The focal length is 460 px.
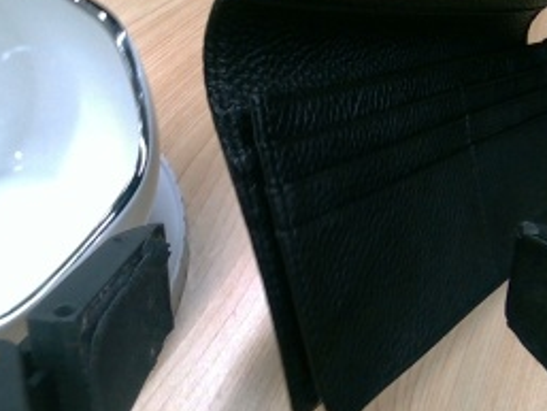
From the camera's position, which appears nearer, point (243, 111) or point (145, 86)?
point (243, 111)

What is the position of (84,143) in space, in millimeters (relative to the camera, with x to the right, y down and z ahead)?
(-78, -25, 195)

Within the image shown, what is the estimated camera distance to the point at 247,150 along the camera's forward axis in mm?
114

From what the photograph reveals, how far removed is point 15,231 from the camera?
18.7cm

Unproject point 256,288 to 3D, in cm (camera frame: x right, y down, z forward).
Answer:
(-0.7, 3.5, 19.6)

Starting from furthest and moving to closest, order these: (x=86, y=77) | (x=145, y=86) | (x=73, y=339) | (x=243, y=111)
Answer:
1. (x=86, y=77)
2. (x=145, y=86)
3. (x=243, y=111)
4. (x=73, y=339)

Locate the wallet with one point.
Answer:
(392,224)

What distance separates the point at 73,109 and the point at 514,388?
0.691 ft

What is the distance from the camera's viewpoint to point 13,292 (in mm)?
174

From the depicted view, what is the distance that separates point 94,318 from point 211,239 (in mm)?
139

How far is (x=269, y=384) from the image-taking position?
0.564 feet

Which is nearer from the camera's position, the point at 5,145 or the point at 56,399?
the point at 56,399

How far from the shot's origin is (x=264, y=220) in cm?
11.7

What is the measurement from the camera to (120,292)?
0.254 feet

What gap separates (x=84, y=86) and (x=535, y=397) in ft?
0.706

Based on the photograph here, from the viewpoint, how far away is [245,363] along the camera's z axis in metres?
0.177

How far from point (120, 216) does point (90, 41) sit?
0.226 feet

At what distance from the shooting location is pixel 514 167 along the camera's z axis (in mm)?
186
